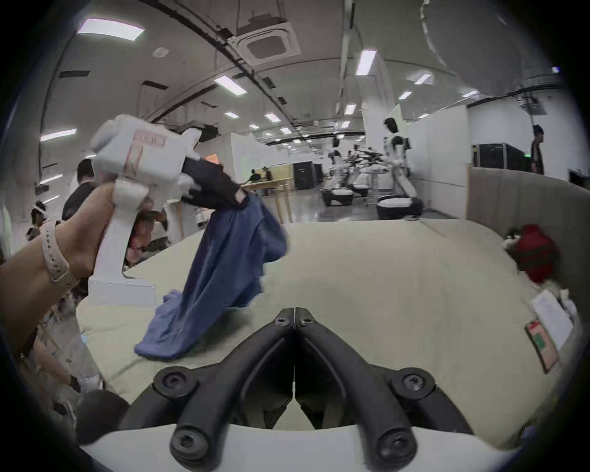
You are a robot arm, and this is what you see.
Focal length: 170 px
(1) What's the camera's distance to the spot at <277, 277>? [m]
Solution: 0.535
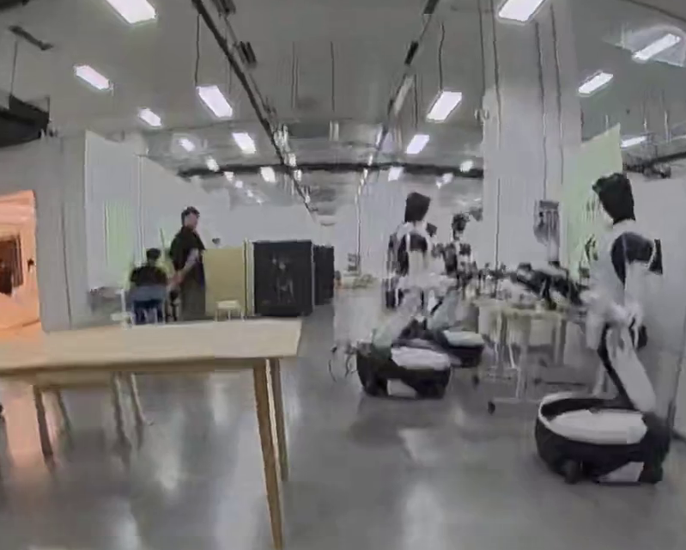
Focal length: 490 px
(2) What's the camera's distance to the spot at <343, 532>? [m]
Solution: 1.675
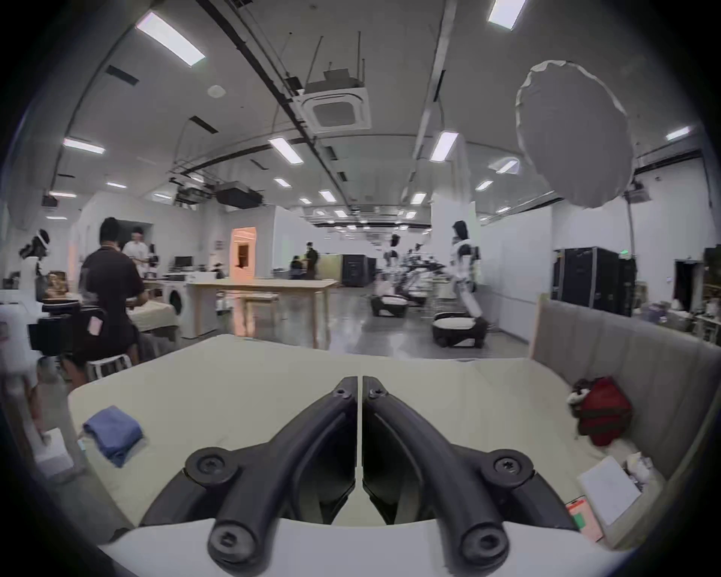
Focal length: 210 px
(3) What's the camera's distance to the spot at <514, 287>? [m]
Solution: 2.516
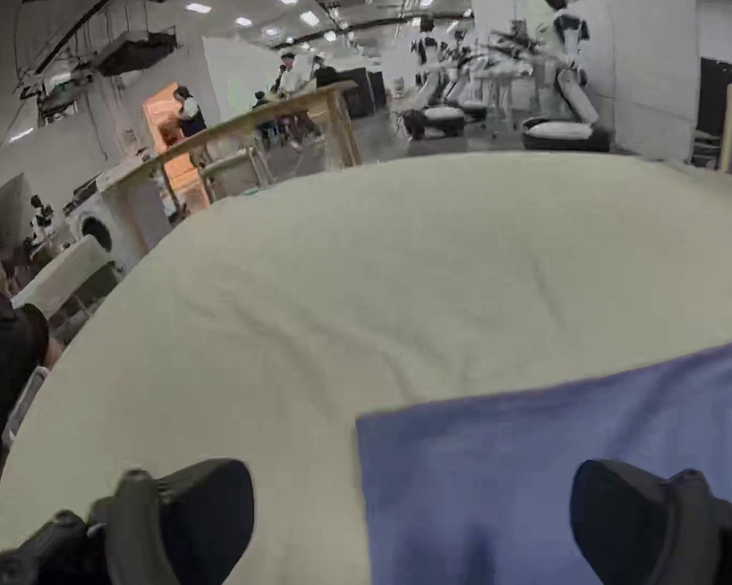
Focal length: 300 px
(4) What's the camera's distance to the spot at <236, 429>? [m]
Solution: 0.217
